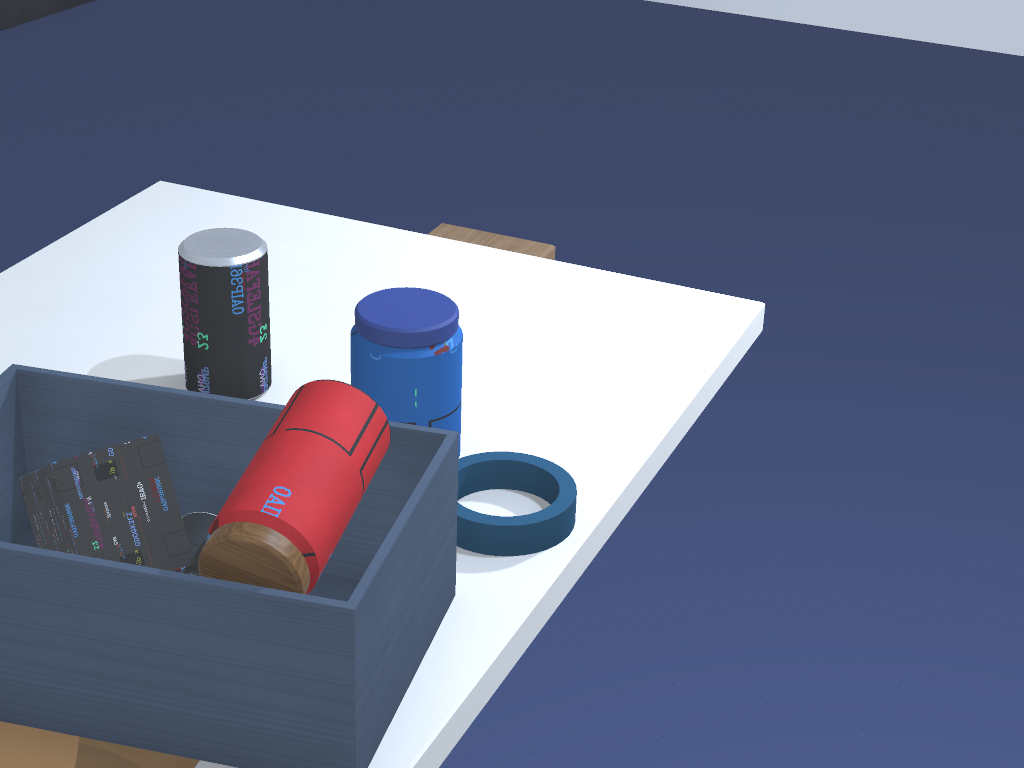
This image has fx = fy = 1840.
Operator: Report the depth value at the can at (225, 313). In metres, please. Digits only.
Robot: 1.36
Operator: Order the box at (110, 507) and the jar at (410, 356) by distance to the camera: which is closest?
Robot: box
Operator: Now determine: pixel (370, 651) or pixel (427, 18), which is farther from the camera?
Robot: pixel (427, 18)
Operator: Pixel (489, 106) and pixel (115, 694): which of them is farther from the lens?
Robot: pixel (489, 106)
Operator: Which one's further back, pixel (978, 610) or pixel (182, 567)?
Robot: pixel (978, 610)
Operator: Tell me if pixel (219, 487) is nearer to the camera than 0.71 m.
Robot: No
